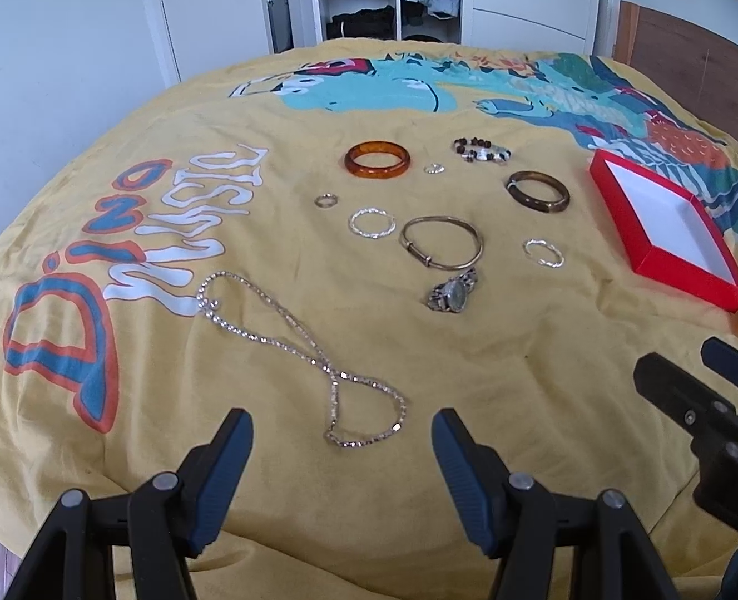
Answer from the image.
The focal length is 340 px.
**How much distance separates the camera from the point at (167, 152) (centimetres)? Digits only.**
42.4

**Which has the lower depth value, the point at (163, 507) or the point at (563, 471)?**
point at (163, 507)

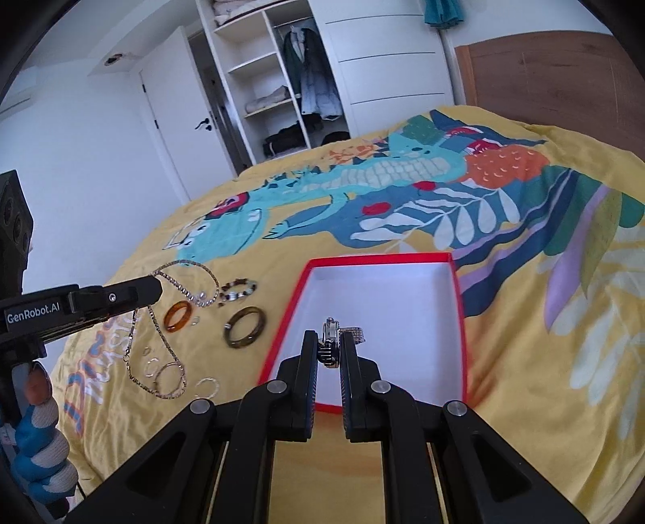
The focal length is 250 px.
**How much distance separates the camera from the point at (336, 249) (centimetres)? Digits only.**
43.5

**Which has the lower depth value, the point at (158, 233) or the point at (471, 271)?**
point at (471, 271)

